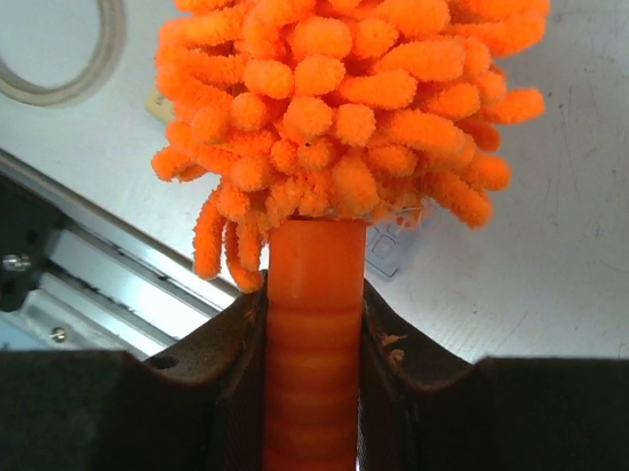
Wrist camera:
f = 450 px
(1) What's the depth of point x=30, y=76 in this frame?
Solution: 26.5 centimetres
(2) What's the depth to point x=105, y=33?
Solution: 25.2 centimetres
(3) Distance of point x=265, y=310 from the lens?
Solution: 12.2 centimetres
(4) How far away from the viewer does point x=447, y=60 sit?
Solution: 8.9 centimetres
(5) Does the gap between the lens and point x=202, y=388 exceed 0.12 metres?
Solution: No
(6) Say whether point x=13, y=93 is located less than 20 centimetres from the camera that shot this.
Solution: No
